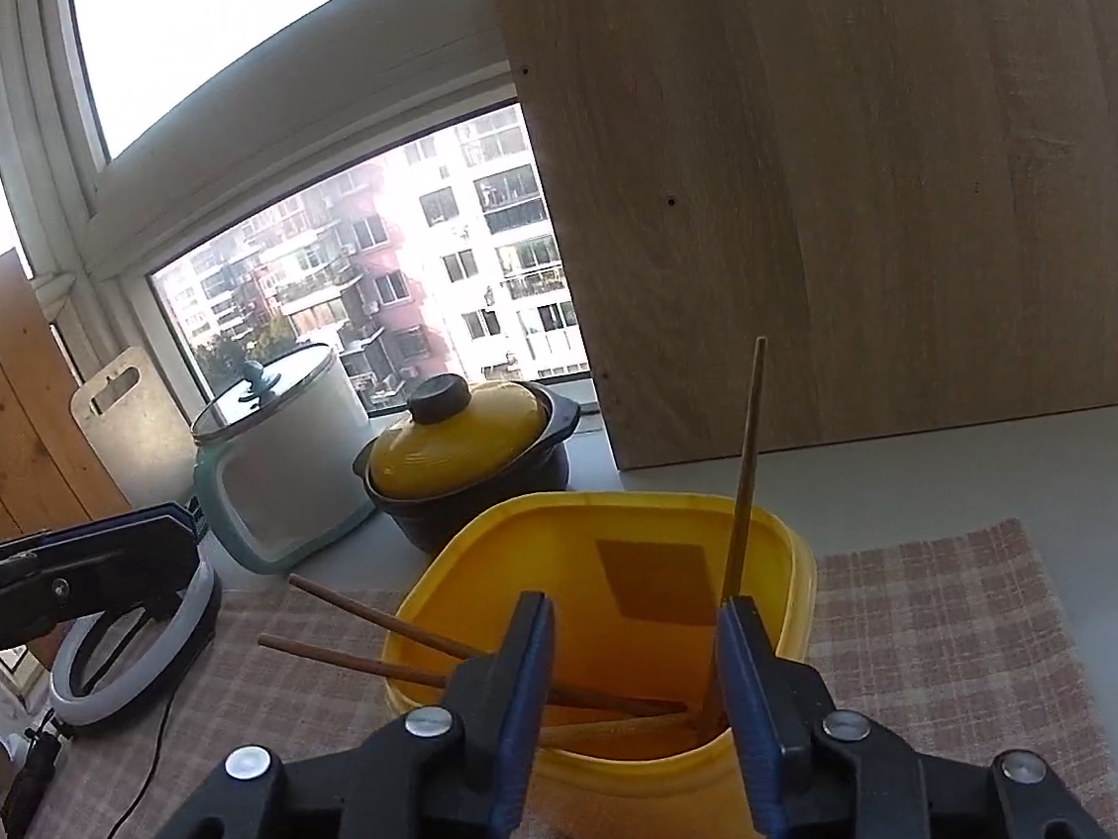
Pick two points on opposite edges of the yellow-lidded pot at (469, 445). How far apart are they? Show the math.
Real size: about 17.2 cm
Edge pixels: (370, 498), (567, 398)
Size in the image = sqrt((567 - 370)^2 + (498 - 398)^2) = 221 px
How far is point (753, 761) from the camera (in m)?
0.080
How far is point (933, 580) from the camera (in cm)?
33.0
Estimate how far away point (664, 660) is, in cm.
28.8
